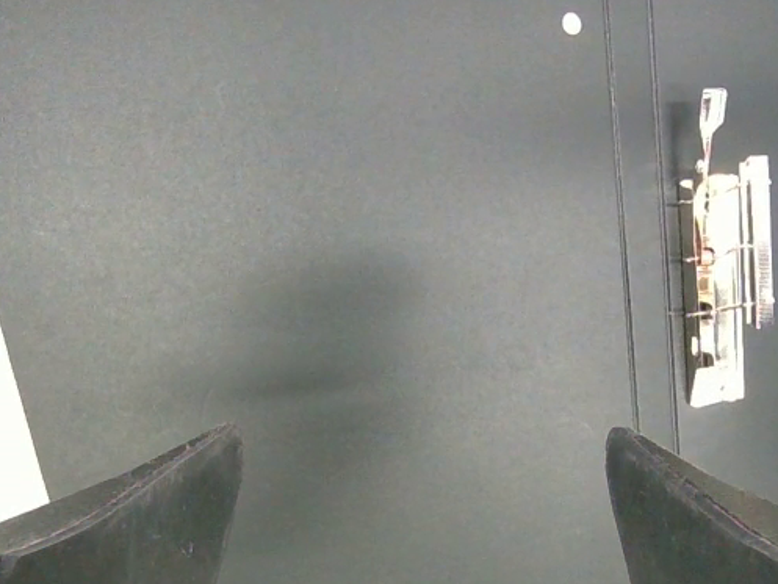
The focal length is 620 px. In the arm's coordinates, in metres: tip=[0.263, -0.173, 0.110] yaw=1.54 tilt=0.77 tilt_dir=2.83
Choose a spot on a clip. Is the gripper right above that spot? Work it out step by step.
Clip: at (720, 293)
Going straight down, the gripper lands at: (372, 379)
Error right in the picture: about 0.154 m
Error up in the picture: about 0.032 m
Picture right, in the arm's axes = (cos(yaw), sin(yaw)) = (cos(1.54), sin(1.54)) = (0.031, 1.000)
Picture up, in the arm's axes = (-sin(yaw), cos(yaw)) = (-1.000, 0.031)
Move = error right * picture right + error up * picture up = 0.154 * (0.031, 1.000) + 0.032 * (-1.000, 0.031) = (-0.027, 0.155) m
New position = tip + move = (0.263, -0.173) + (-0.027, 0.155) = (0.236, -0.018) m
Distance to move = sqrt((-0.027)^2 + 0.155^2) = 0.157 m
Lined up (within 0.02 m)? 0.157 >= 0.02, so no
